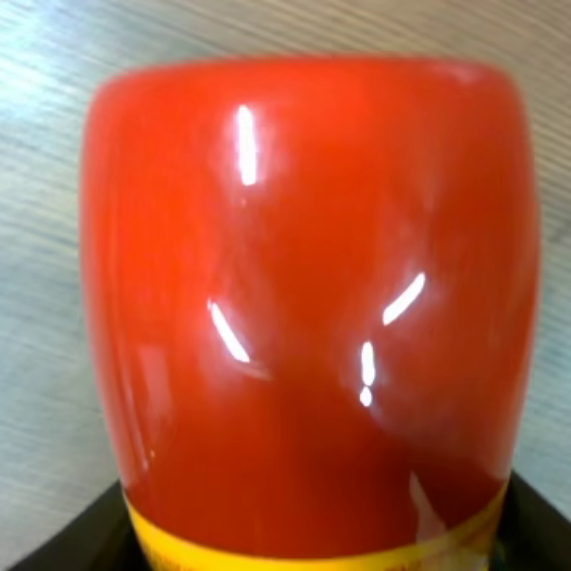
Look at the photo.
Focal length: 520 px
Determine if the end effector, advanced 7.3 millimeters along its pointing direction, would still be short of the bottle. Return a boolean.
true
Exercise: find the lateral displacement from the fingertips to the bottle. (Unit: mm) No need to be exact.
left 3
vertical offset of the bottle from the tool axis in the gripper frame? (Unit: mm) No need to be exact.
up 44
